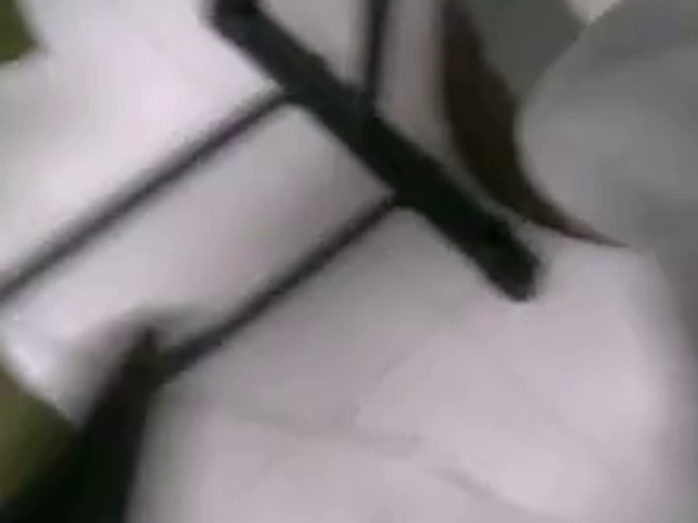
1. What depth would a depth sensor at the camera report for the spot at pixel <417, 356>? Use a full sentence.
The camera is separated from the spot at pixel <417, 356> by 81.8 cm.
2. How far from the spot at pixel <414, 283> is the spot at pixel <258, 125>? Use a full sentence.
The distance of the spot at pixel <258, 125> from the spot at pixel <414, 283> is about 20.1 cm.
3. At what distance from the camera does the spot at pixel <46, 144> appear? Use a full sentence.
The image puts the spot at pixel <46, 144> at a depth of 89.8 cm.
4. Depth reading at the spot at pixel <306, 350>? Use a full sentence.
The spot at pixel <306, 350> sits 81.7 cm from the camera.
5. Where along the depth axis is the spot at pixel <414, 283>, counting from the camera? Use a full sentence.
From the viewpoint of this photo, the spot at pixel <414, 283> is 84.9 cm away.
